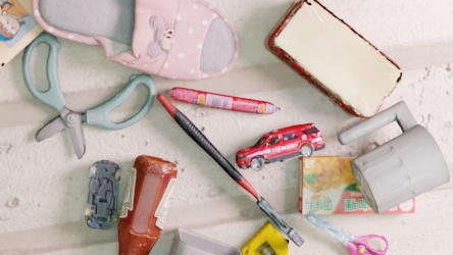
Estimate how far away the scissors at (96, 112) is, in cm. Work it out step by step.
Edges: (22, 55), (150, 108)
True size across the line of sight ~ 18.0 cm
Size in pixels = sqrt((150 - 22)**2 + (108 - 55)**2) = 139 px
Focal length ~ 940 px
Depth = focal length * true size / size in pixels = 940 * 18.0 / 139 = 121.7 cm
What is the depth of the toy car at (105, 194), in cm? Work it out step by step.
Edges: (107, 159), (100, 229)
True size across the line of sight ~ 9.1 cm
Size in pixels = sqrt((107 - 100)**2 + (229 - 159)**2) = 70 px
Depth = focal length * true size / size in pixels = 940 * 9.1 / 70 = 122.2 cm
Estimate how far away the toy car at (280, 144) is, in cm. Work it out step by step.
Edges: (235, 157), (321, 135)
True size across the line of sight ~ 11.8 cm
Size in pixels = sqrt((321 - 235)**2 + (157 - 135)**2) = 89 px
Depth = focal length * true size / size in pixels = 940 * 11.8 / 89 = 124.6 cm
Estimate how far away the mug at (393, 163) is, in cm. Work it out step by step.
Edges: (373, 115), (414, 197)
True size across the line of sight ~ 11.9 cm
Size in pixels = sqrt((414 - 373)**2 + (197 - 115)**2) = 92 px
Depth = focal length * true size / size in pixels = 940 * 11.9 / 92 = 121.6 cm
